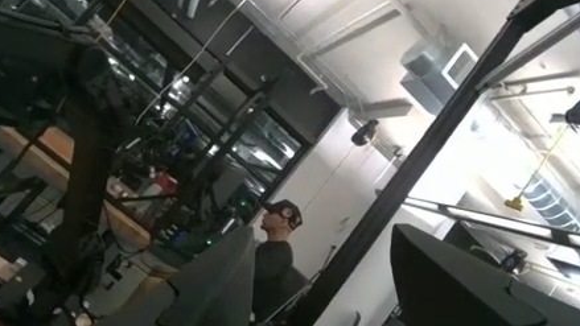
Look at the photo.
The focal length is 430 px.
Q1. At what distance from the camera does the surface at (311, 46) appear (feet)? Round it. Number only.
A1. 16

Q2. Give me the depth of the surface at (382, 21). (Unit: feet) Round it. Number only.
A2. 12

Q3. I'd like the distance from the camera to the surface at (186, 36). (Unit: feet) Round it. Number only.
A3. 16

Q4. From where the camera stands, is the surface at (507, 248) or the surface at (79, 272) closer?
A4. surface at (79, 272)

Q5. Check: the surface at (7, 261) nearer than 6 feet to camera? Write 1 for yes and 0 for no.
A5. 1

Q6. What's the depth of the surface at (493, 130) in this frame (feet)? Round it. Number only.
A6. 11

